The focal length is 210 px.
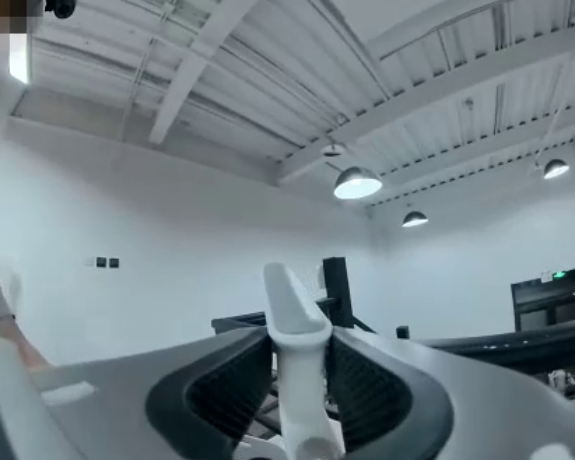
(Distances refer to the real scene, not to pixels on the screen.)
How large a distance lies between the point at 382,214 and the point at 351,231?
1426 mm

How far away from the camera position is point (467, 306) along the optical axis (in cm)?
381.7

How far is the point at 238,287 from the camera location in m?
2.64

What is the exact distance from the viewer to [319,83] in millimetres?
1922

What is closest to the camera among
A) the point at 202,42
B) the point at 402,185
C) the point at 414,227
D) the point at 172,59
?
the point at 202,42

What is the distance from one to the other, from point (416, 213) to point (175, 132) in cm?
438.3

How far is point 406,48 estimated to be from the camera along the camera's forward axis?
1416mm

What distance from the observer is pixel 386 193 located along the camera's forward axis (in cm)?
480.0

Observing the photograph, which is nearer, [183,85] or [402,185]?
[183,85]

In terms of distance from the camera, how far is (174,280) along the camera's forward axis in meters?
2.13

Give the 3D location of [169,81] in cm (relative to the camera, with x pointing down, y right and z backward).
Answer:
(-147.2, -120.7, -171.8)

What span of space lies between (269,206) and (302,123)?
1.32 meters

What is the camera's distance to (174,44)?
1.03m

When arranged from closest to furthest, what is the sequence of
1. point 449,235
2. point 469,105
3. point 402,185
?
point 469,105 < point 402,185 < point 449,235

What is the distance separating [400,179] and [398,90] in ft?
7.07

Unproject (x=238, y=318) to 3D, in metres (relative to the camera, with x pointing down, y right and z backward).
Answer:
(0.486, -0.274, -1.114)

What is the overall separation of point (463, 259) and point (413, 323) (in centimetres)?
207.3

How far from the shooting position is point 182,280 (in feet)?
7.19

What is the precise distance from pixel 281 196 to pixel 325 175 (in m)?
1.11

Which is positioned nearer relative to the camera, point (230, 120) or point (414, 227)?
point (230, 120)

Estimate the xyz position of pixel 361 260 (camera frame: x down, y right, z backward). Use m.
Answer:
(0.762, 1.801, -4.924)

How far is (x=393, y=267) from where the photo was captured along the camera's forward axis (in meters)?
5.20
